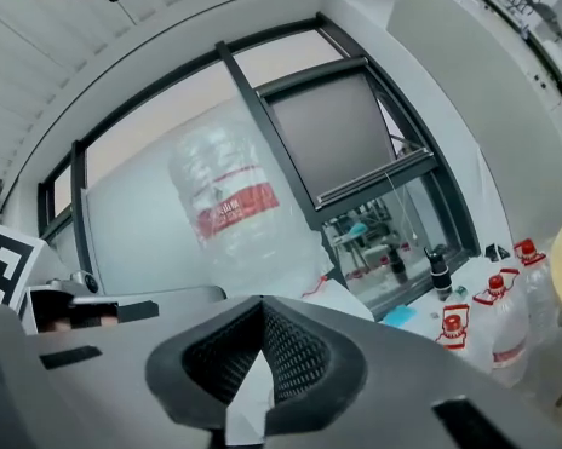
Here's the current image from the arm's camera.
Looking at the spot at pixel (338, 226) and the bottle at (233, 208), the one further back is the spot at pixel (338, 226).
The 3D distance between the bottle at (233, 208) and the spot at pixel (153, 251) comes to 1.046 m.
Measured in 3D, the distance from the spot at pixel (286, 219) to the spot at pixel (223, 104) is 1.138 m.
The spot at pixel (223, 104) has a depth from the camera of 1.059 m.
